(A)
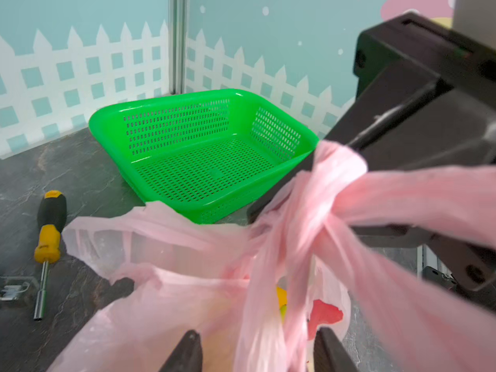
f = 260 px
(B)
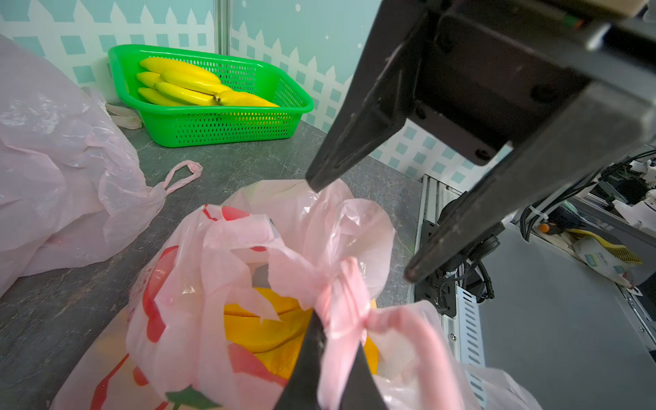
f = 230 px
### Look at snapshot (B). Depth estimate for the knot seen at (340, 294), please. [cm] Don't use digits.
Nine centimetres

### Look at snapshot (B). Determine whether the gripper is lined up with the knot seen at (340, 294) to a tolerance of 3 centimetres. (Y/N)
Y

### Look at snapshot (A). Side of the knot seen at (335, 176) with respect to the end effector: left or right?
Right

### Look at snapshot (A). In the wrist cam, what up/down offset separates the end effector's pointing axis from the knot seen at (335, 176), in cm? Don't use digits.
Six centimetres up

